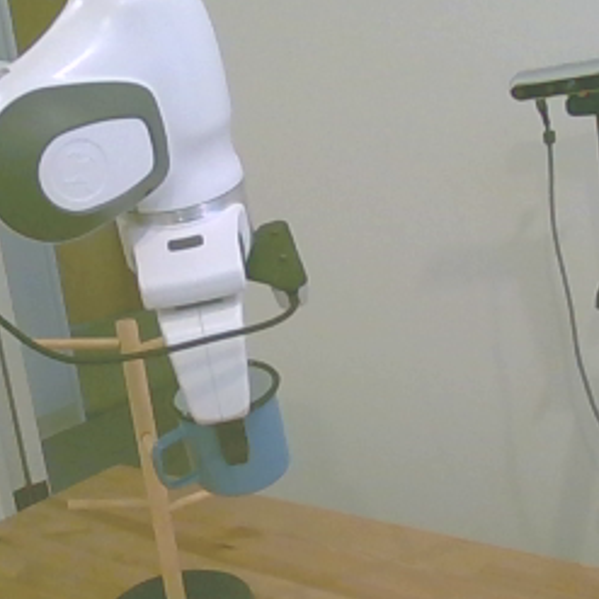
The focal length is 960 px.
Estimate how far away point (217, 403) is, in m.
0.58
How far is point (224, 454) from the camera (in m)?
0.72
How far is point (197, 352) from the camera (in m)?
0.57
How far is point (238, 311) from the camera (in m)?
0.57
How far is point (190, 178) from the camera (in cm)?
57.6
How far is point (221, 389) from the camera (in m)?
0.58
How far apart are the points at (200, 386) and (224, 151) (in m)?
0.15
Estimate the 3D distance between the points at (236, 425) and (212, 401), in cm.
11.8
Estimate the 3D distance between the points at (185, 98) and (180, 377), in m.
0.16
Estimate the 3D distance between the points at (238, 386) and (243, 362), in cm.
1.6
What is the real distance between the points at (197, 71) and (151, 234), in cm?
10.2
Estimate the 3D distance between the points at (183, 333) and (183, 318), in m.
0.009
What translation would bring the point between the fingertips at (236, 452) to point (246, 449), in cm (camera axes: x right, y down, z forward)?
0.8, -0.3, -1.1
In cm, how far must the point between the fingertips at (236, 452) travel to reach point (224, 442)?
2.2
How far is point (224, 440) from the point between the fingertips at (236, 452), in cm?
2.5
